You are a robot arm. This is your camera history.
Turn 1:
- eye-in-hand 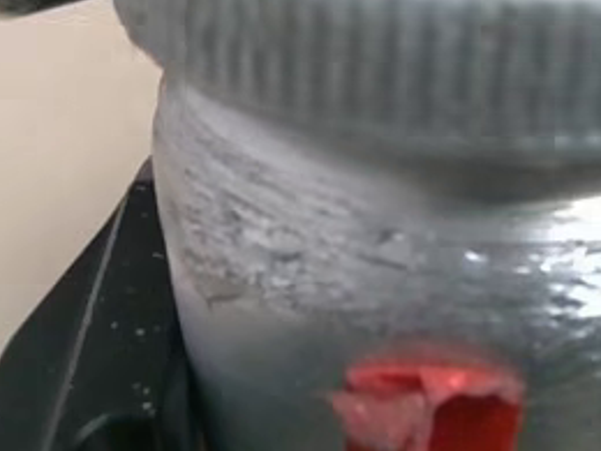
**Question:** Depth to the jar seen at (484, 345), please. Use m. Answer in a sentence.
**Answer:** The camera is 0.056 m from the jar seen at (484, 345).

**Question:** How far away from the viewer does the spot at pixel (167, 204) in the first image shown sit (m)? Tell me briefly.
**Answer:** About 0.063 m from the camera.

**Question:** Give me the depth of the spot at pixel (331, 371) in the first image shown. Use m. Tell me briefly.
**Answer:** 0.059 m.

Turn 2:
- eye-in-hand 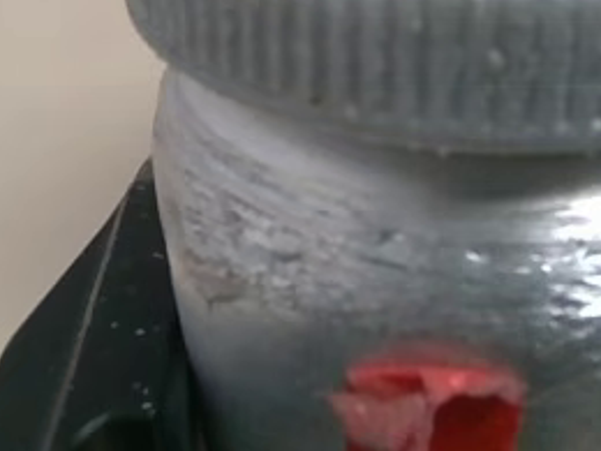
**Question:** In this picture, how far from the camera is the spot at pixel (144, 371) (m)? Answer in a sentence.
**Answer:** The camera is 0.064 m from the spot at pixel (144, 371).

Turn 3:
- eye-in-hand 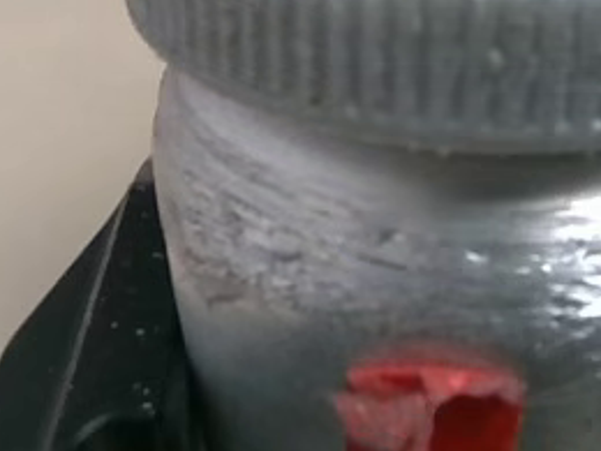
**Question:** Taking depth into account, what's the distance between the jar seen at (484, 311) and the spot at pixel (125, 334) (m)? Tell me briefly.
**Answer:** Looks like 0.026 m.

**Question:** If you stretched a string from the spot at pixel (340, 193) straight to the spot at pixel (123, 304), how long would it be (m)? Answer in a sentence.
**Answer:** I get 0.023 m.

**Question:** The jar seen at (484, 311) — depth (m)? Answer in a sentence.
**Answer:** It's roughly 0.055 m from the lens.

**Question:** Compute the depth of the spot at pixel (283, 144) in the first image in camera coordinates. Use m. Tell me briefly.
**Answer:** 0.056 m or so.

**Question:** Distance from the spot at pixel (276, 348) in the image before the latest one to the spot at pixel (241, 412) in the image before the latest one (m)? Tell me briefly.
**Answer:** About 0.007 m apart.

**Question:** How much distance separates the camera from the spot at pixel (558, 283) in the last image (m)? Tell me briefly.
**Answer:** Around 0.054 m.

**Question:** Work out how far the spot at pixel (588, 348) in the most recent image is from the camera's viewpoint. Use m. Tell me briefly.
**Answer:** 0.055 m, roughly.

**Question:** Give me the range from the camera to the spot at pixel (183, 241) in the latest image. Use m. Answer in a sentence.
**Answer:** The depth is 0.063 m.

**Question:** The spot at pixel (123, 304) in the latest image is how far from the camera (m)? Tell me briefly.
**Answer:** 0.069 m.

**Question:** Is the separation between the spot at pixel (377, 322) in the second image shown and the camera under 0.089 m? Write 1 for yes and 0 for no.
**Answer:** 1

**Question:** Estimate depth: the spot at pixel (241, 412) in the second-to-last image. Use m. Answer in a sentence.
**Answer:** It's 0.064 m away.

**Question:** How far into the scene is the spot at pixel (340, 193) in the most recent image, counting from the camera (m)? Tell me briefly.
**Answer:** Maybe 0.055 m.

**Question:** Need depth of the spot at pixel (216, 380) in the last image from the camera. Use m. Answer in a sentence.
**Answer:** I'd say 0.065 m.

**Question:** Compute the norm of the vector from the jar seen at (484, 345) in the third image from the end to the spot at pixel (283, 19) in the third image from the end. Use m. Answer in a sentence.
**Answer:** My estimate is 0.023 m.

